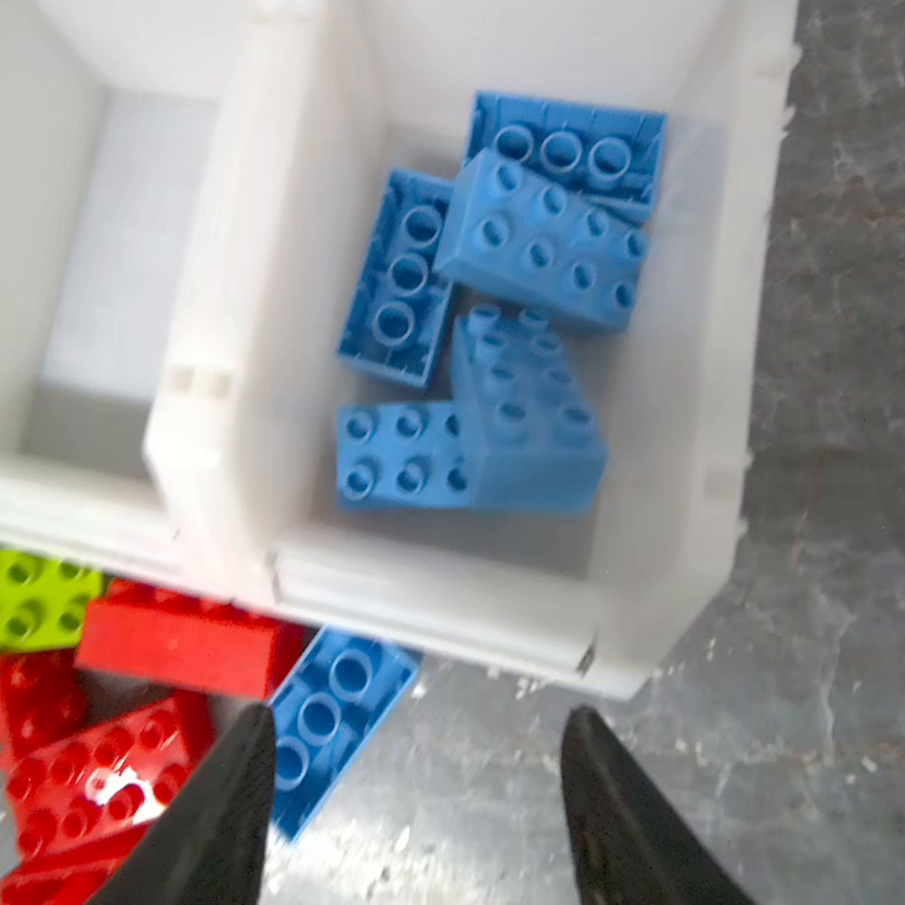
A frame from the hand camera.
If you number the objects in this photo along a horizontal line so that the blue studded plastic brick at (392,332) gets a larger number than the stud-up blue brick at (538,248), do you start counting from the right or left?
Options: left | right
=> right
Suppose the blue studded plastic brick at (392,332) and the stud-up blue brick at (538,248) switched positions. On which side of the stud-up blue brick at (538,248) would the blue studded plastic brick at (392,332) then be, right or left?
Options: right | left
=> right
